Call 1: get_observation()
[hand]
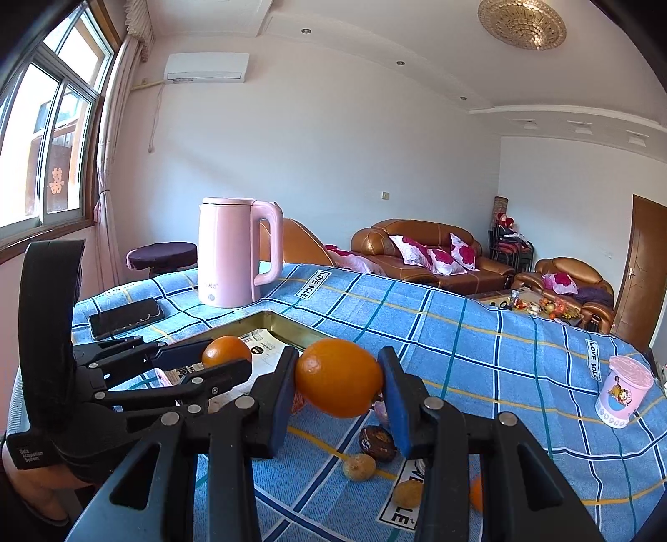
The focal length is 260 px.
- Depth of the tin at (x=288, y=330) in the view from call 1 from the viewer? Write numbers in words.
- Thirty-eight centimetres.
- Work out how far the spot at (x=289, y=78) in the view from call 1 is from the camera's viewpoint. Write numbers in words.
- One hundred eighty-eight centimetres.
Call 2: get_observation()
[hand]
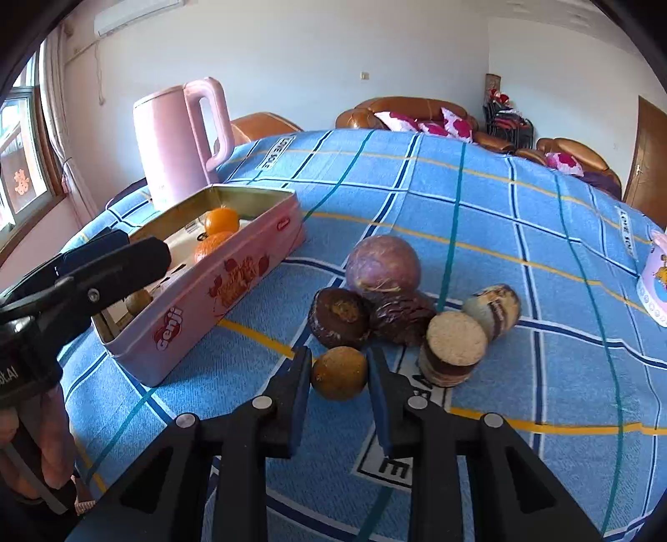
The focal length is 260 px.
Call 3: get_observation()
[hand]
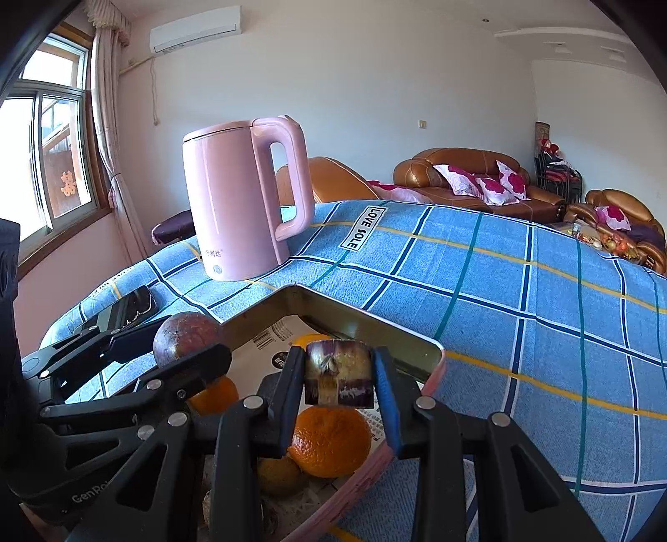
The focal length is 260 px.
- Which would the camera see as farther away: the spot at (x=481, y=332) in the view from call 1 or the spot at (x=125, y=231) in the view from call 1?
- The spot at (x=125, y=231) in the view from call 1.
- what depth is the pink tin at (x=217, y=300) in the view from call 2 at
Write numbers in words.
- Seventeen centimetres.
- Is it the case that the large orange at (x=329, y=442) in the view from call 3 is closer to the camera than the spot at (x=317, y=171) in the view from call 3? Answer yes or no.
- Yes.
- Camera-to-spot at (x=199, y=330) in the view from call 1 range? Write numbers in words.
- Thirty-seven centimetres.
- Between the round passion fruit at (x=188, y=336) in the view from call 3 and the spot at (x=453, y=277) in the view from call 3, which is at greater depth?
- The spot at (x=453, y=277) in the view from call 3.
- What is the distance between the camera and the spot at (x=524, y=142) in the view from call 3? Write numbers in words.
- Two hundred fifty-two centimetres.
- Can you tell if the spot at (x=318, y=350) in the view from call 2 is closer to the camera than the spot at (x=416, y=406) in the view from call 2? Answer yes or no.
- No.
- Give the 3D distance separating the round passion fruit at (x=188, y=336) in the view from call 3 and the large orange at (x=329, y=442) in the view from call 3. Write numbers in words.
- Nine centimetres.
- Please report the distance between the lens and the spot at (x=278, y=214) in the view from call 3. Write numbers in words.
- Thirty-four centimetres.
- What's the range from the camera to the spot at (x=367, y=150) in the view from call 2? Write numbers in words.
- Thirty-five centimetres.
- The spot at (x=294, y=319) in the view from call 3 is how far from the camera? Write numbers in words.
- Twenty-four centimetres.
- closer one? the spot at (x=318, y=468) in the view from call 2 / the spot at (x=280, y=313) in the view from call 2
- The spot at (x=318, y=468) in the view from call 2.
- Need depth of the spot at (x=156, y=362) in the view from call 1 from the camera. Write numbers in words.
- Fifteen centimetres.
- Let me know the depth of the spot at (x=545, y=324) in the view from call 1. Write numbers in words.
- Thirty-seven centimetres.
